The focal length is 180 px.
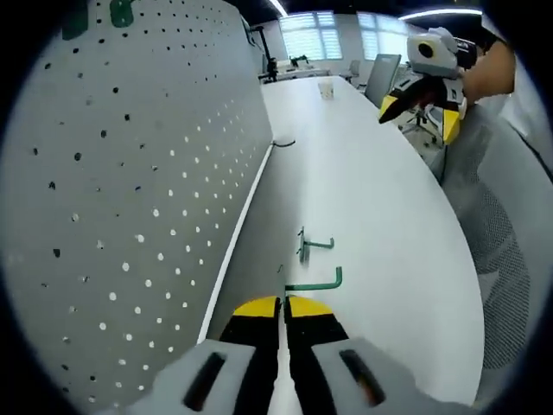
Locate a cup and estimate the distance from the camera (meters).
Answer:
(326, 88), 0.636 meters

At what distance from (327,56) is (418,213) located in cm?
591.7

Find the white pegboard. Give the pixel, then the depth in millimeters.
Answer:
[130,190], 99 millimeters

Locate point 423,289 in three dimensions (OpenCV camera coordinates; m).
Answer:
(0.166, 0.090, 0.146)

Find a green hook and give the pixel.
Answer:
[316,286]

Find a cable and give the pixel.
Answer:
(282,145)

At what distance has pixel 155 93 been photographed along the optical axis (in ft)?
0.349

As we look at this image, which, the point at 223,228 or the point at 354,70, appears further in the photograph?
the point at 354,70

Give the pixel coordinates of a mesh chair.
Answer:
[510, 285]

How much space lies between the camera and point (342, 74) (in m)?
3.899

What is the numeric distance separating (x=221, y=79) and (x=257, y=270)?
26.5cm

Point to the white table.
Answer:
(380, 216)

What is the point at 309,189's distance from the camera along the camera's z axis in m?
0.298

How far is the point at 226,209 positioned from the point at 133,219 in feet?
0.460

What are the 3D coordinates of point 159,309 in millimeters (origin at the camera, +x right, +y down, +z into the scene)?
(-102, 85, 115)

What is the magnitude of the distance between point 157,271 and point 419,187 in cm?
38.0

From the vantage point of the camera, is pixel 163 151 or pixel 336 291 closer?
pixel 163 151

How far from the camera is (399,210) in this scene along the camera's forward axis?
0.228 meters

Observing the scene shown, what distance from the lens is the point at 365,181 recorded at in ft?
0.934

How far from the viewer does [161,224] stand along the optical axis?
13.0 centimetres

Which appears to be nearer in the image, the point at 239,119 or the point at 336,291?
the point at 336,291

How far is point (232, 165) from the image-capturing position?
0.822ft

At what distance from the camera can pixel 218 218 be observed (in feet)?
0.715
